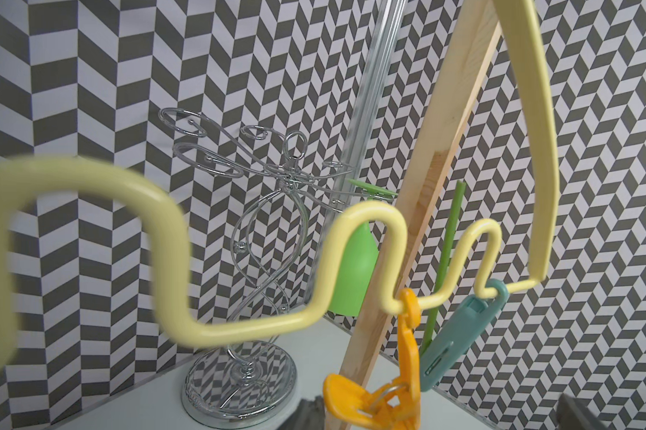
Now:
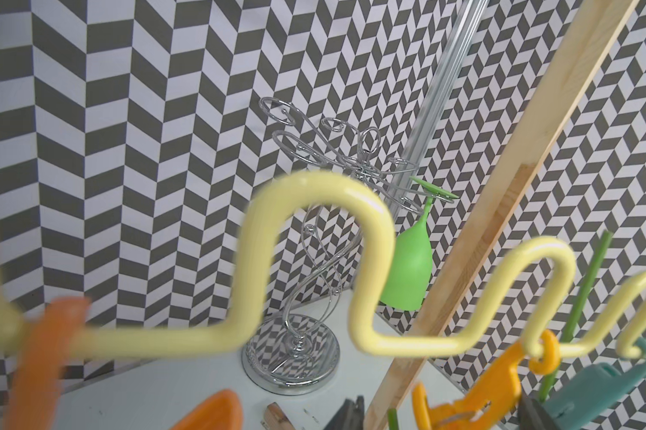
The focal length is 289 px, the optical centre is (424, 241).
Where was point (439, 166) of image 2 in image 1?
[381, 166]
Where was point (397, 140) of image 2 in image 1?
[333, 144]
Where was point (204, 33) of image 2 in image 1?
[74, 39]
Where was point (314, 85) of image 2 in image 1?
[226, 91]
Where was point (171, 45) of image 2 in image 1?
[29, 55]
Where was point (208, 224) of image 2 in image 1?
[116, 256]
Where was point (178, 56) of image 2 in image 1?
[42, 67]
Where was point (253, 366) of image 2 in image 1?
[195, 406]
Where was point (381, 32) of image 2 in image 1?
[296, 31]
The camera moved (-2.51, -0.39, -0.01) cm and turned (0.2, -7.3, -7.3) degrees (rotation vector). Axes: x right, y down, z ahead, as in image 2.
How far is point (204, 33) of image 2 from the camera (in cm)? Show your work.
In image 1: (74, 39)
Lens distortion: small, but non-square pixels can throw off triangulation
Depth ≈ 26.2 cm
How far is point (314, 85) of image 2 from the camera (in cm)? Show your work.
In image 1: (226, 91)
Lens distortion: small, but non-square pixels can throw off triangulation
Depth ≈ 37.1 cm
